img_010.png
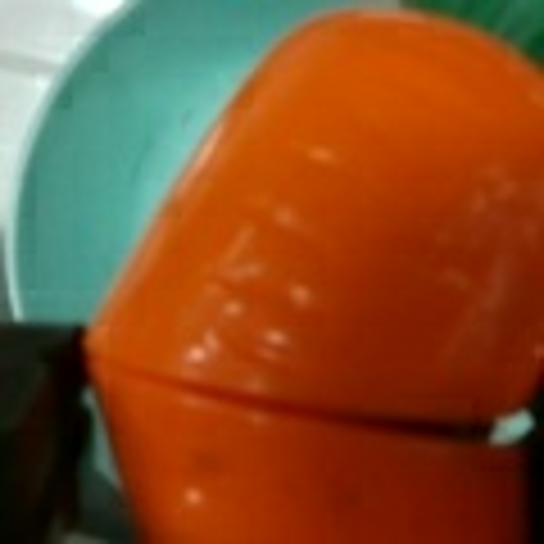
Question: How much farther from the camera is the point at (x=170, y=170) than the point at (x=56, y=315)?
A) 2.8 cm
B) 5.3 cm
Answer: A

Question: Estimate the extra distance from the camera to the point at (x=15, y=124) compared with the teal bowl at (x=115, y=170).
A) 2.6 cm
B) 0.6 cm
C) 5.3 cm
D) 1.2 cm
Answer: A

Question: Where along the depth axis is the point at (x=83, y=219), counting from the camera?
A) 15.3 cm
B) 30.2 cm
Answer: A

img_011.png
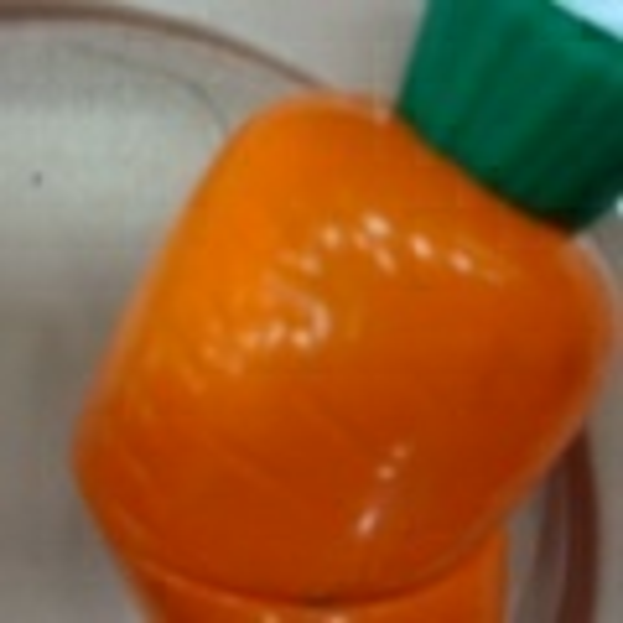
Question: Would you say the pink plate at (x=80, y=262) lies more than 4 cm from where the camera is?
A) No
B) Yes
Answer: B

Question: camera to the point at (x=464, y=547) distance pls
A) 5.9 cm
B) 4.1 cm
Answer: A

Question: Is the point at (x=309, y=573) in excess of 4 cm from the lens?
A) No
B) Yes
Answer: B

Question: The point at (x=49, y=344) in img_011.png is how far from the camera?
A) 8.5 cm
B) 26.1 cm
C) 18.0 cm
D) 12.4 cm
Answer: A

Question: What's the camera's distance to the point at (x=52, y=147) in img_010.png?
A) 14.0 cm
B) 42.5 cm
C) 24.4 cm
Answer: A

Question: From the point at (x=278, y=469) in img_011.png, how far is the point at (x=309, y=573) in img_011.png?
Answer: 0.9 cm

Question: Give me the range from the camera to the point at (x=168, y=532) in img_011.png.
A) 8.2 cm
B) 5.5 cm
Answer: B

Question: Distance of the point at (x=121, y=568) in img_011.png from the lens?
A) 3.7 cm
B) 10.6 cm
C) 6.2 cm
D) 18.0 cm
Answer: C

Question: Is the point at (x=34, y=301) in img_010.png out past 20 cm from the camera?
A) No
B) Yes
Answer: A

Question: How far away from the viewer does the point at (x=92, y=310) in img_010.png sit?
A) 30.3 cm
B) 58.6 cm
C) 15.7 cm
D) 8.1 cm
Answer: C

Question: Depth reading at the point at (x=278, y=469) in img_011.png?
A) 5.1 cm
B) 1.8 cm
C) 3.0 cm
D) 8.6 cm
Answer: A

